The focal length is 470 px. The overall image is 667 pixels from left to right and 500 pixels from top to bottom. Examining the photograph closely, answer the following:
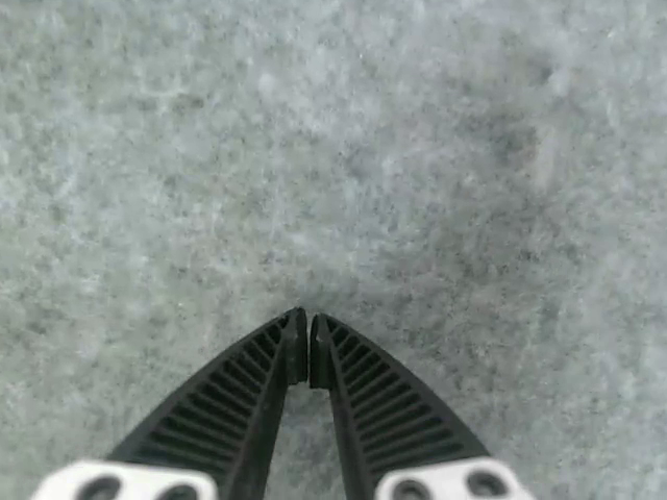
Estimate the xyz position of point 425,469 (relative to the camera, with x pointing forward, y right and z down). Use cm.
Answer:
(7.5, 1.3, 3.5)

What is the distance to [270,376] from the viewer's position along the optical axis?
0.10 metres

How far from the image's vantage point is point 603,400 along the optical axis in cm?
15.0

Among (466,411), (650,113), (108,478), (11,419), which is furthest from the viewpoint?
(650,113)

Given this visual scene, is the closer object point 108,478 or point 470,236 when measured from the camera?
point 108,478

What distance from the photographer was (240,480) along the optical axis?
3.12 inches

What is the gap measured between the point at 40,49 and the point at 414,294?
126mm

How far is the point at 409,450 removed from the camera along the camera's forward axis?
0.08m

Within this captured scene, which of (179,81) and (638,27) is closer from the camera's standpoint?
(179,81)

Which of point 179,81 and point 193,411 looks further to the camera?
point 179,81

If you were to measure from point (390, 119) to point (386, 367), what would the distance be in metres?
0.08

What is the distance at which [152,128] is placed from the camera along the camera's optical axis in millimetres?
133

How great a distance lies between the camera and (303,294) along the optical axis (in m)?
0.14

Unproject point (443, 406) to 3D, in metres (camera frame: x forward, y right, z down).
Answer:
(0.092, 0.019, 0.030)

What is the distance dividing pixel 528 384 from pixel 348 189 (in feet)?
0.27

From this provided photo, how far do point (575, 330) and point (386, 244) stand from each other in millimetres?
67

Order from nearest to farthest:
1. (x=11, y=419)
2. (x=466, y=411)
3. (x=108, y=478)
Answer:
(x=108, y=478) < (x=11, y=419) < (x=466, y=411)

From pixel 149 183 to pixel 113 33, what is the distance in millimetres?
44

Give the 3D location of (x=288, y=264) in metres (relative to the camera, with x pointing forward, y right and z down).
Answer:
(0.136, -0.016, 0.004)

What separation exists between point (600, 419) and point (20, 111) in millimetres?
193

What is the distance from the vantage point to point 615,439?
0.15 m

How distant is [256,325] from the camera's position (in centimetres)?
13.2

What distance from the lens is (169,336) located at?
128 millimetres
